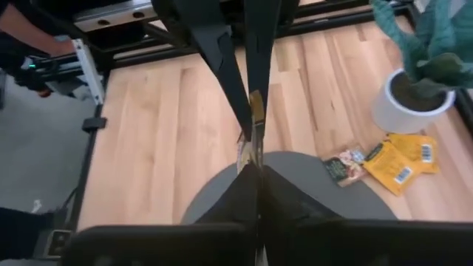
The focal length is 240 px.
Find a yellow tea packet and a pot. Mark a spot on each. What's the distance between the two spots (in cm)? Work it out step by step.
Yellow tea packet: at (393, 169), depth: about 39.0 cm
Pot: at (400, 120), depth: about 39.0 cm
Gap in the image plane: about 8.1 cm
Depth gap = 39.0 - 39.0 = 0.0 cm
Distance = sqrt(gap in the image plane^2 + depth gap^2) = sqrt(8.1^2 + 0.0^2) = 8.1 cm
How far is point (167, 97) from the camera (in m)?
0.555
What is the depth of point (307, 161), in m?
0.430
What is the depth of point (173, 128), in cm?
51.5
